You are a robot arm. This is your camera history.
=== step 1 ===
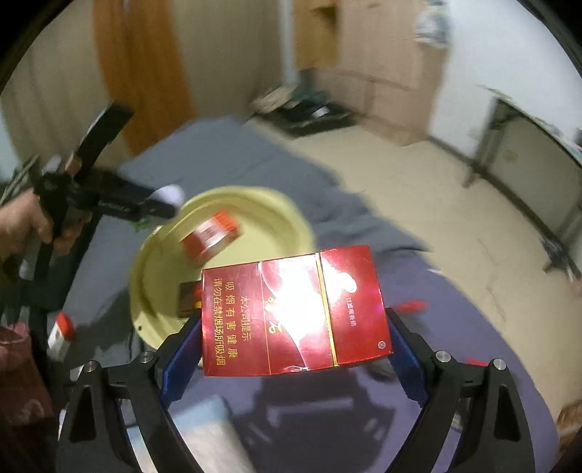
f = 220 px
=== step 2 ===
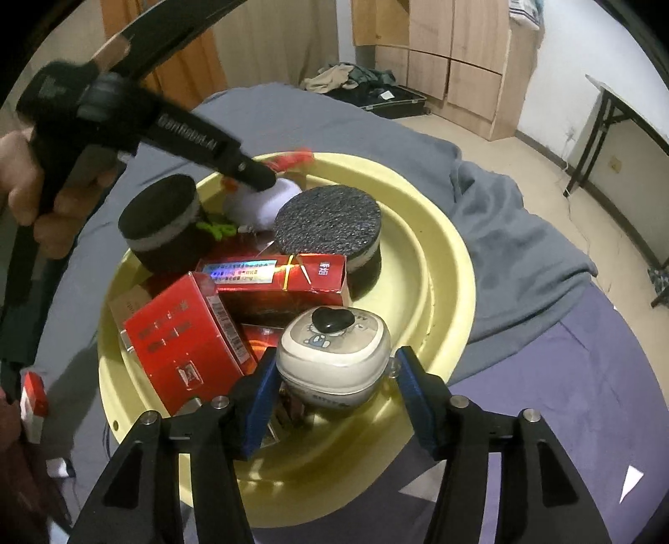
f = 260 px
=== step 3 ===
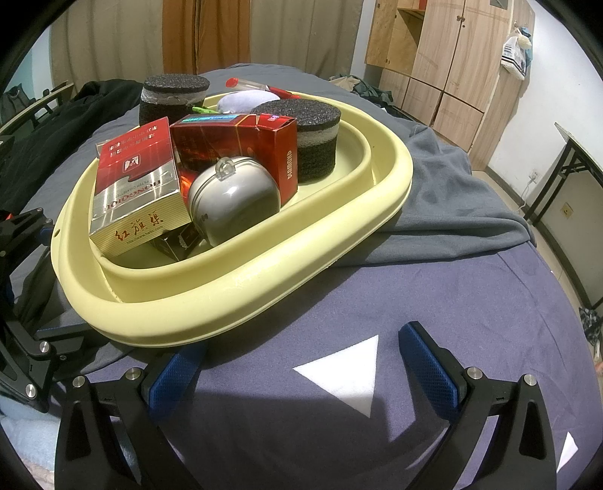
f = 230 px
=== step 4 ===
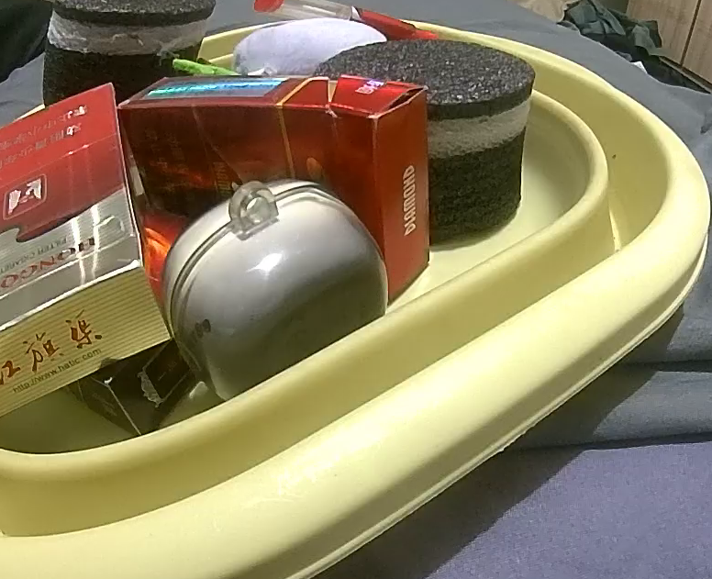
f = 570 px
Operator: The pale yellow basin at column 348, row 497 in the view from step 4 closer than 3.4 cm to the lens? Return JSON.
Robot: {"value": false}
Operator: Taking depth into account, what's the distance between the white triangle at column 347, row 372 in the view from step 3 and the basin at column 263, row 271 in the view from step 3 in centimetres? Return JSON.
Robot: {"value_cm": 7.2}
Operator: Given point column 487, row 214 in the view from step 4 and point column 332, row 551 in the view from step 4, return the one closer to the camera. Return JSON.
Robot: {"value": "point column 332, row 551 in the view from step 4"}
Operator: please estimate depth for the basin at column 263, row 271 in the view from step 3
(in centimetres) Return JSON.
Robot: {"value_cm": 8.7}
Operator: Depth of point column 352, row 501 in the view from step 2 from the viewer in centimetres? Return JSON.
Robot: {"value_cm": 13.9}
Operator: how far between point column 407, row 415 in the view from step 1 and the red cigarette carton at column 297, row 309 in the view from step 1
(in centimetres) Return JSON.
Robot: {"value_cm": 26.2}
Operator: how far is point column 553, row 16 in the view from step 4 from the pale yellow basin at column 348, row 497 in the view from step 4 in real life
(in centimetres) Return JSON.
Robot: {"value_cm": 193.8}
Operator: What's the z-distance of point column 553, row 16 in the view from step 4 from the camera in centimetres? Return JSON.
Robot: {"value_cm": 165.0}
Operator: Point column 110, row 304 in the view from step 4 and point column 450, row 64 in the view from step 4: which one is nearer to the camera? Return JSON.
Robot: {"value": "point column 110, row 304 in the view from step 4"}
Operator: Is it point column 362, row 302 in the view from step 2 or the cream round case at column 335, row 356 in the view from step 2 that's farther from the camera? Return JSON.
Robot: {"value": "point column 362, row 302 in the view from step 2"}
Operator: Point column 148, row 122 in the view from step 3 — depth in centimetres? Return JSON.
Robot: {"value_cm": 16.0}
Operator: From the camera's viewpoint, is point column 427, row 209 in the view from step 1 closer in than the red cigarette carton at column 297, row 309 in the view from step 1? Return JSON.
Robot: {"value": false}
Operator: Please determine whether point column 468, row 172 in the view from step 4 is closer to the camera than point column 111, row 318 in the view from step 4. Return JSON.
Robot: {"value": false}
